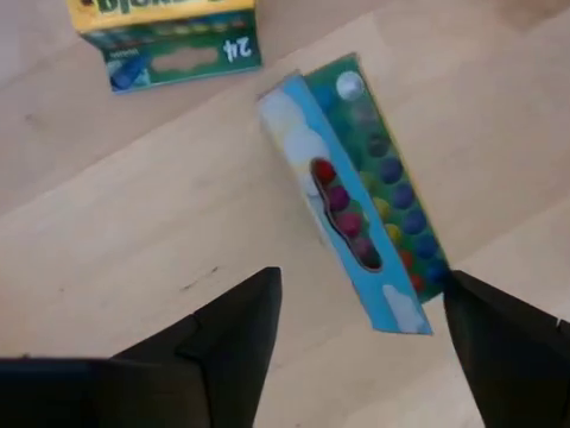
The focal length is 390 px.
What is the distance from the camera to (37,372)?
37mm

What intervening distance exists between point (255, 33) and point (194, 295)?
0.439 ft

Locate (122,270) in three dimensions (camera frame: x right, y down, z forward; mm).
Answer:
(-81, 28, 202)

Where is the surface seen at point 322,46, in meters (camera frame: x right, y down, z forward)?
(0.019, -0.083, 0.190)

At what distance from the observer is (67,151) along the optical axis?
193 millimetres

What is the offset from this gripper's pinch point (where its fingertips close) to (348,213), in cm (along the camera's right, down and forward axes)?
(-0.6, -2.0, -1.3)

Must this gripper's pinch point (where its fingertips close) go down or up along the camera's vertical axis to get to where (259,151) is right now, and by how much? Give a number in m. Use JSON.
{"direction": "up", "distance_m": 0.051}

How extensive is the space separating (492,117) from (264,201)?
0.430 ft

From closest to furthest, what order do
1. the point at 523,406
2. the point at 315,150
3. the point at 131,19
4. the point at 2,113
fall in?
the point at 523,406
the point at 315,150
the point at 131,19
the point at 2,113

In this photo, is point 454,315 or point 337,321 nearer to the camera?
point 454,315

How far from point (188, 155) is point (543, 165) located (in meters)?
0.193

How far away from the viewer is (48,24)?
0.605ft

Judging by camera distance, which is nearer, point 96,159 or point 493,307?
point 493,307

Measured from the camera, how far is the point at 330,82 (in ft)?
0.288

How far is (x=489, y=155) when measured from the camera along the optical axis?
20.1cm

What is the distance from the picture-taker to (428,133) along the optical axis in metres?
0.198

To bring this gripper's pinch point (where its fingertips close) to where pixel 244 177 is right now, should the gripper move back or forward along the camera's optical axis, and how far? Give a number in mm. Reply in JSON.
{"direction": "forward", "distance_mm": 90}

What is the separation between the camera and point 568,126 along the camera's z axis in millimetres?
200

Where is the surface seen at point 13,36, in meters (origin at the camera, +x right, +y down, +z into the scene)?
(-0.120, -0.079, 0.185)

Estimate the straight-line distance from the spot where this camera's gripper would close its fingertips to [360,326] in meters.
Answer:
0.115

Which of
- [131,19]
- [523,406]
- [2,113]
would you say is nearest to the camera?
[523,406]

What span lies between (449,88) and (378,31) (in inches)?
1.87

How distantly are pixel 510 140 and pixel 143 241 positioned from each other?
20.2 centimetres

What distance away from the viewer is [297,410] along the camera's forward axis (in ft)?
0.714

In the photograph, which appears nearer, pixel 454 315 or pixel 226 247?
pixel 454 315

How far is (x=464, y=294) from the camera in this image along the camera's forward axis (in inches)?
3.44

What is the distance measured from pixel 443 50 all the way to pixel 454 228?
0.312 ft
